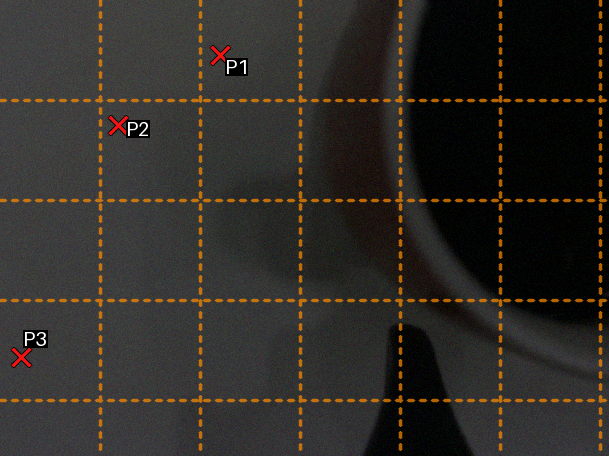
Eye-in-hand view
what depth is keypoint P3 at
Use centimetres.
18.2 cm
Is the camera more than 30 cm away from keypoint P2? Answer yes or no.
no
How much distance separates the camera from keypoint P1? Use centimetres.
17.0 cm
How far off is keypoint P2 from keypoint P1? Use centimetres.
3.6 cm
